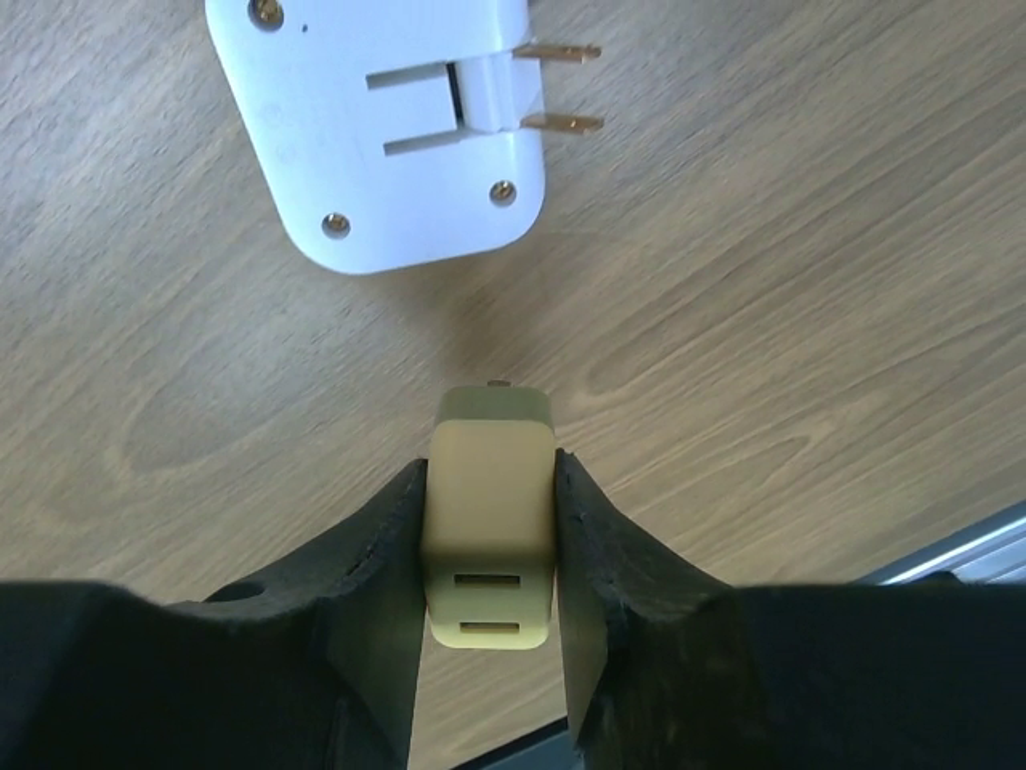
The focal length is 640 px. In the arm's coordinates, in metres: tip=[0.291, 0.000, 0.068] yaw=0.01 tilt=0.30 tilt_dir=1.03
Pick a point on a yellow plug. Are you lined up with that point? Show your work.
Yellow plug: at (489, 509)
Spot straight below the gripper: (494, 471)
Offset right in the picture ≈ -0.004 m
Offset up in the picture ≈ 0.012 m (measured in the arm's xy plane; from this camera angle, the point appears below the landing spot)
Picture right, in the arm's axes = (cos(yaw), sin(yaw)) = (cos(0.01), sin(0.01)) = (1.000, 0.010)
Picture up, in the arm's axes = (-sin(yaw), cos(yaw)) = (-0.010, 1.000)
Move = offset right × picture right + offset up × picture up = -0.004 × (1.000, 0.010) + 0.012 × (-0.010, 1.000) = (-0.004, 0.012) m
New position = tip + move = (0.291, 0.000) + (-0.004, 0.012) = (0.287, 0.012) m
Distance to move = √((-0.004)² + 0.012²) = 0.013 m
Lined up (within 0.02 m)? 0.013 < 0.02, so yes
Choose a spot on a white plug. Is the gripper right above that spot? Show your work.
White plug: at (393, 113)
Spot straight below the gripper: (494, 471)
Offset right in the picture ≈ -0.014 m
Offset up in the picture ≈ 0.075 m
Picture right, in the arm's axes = (cos(yaw), sin(yaw)) = (cos(0.01), sin(0.01)) = (1.000, 0.010)
Picture up, in the arm's axes = (-sin(yaw), cos(yaw)) = (-0.010, 1.000)
Move = offset right × picture right + offset up × picture up = -0.014 × (1.000, 0.010) + 0.075 × (-0.010, 1.000) = (-0.015, 0.075) m
New position = tip + move = (0.291, 0.000) + (-0.015, 0.075) = (0.276, 0.075) m
Distance to move = √((-0.015)² + 0.075²) = 0.076 m
Lined up (within 0.02 m)? 0.076 ≥ 0.02, so no
